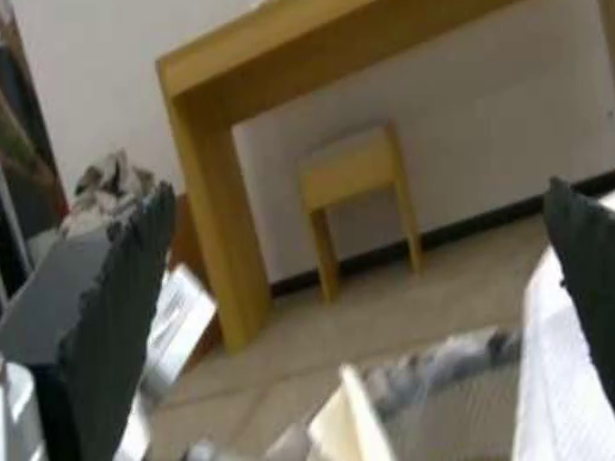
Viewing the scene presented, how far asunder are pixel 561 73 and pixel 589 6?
18.6cm

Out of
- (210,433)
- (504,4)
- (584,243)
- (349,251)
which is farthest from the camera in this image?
(349,251)

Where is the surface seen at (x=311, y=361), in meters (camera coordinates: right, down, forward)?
(0.010, 0.287, 1.692)

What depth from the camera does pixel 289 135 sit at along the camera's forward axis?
233.3cm

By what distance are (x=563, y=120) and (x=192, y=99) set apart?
1.302m

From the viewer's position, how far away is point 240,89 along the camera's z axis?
207.2cm

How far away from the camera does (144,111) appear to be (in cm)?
239.3

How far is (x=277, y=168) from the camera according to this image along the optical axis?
2359 millimetres

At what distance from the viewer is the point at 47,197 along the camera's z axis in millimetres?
2987

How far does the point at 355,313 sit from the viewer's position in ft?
6.294

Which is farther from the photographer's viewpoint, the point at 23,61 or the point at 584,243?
the point at 23,61

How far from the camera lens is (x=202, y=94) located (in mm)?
2033

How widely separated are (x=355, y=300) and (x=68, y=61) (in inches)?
57.53

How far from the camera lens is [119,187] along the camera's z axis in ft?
6.492

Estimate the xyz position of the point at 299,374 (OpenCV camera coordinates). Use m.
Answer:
(-0.024, 0.309, 1.659)

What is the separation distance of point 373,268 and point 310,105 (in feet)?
1.782

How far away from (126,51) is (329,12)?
105.6cm

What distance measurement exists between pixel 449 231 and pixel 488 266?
384mm

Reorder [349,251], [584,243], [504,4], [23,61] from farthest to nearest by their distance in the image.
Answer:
[23,61] → [349,251] → [504,4] → [584,243]

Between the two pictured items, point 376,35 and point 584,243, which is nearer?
point 584,243

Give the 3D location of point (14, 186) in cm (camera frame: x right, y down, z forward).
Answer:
(-154.0, -17.3, 305.0)

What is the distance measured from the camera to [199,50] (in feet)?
6.004

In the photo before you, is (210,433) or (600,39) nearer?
(210,433)
